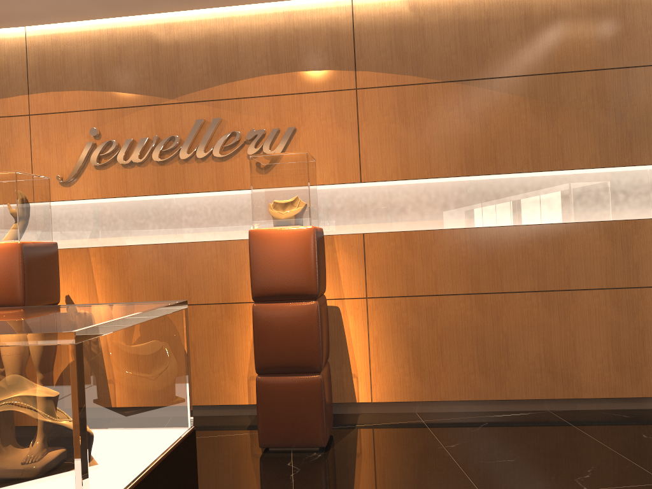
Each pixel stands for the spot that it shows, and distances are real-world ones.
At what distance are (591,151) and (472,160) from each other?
0.89m

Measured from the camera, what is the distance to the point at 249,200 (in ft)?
15.1

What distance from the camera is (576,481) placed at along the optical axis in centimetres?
311

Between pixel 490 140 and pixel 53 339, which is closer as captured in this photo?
pixel 53 339

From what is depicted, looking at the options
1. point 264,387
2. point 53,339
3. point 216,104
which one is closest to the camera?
point 53,339

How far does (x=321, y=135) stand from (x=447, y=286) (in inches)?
61.4

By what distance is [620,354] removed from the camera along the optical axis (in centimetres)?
428

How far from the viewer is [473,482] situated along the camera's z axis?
316cm

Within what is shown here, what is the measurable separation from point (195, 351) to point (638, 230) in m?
3.59

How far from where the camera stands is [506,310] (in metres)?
4.37

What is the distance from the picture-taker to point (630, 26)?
426 centimetres

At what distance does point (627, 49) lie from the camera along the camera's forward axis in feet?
14.0

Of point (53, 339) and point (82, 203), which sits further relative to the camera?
point (82, 203)

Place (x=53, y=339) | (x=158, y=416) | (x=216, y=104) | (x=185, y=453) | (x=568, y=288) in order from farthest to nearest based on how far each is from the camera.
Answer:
1. (x=216, y=104)
2. (x=568, y=288)
3. (x=185, y=453)
4. (x=158, y=416)
5. (x=53, y=339)

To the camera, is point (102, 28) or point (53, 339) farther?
point (102, 28)

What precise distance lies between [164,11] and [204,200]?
155 cm

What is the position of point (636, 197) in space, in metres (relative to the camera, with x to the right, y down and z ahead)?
(2.35, -0.35, 4.27)

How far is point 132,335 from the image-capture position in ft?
4.26

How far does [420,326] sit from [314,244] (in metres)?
1.27

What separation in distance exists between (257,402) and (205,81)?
102 inches

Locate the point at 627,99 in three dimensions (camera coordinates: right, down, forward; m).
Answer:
(2.28, -1.09, 4.27)

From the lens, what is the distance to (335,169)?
451cm

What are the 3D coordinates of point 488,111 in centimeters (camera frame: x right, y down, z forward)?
(126, -103, 438)
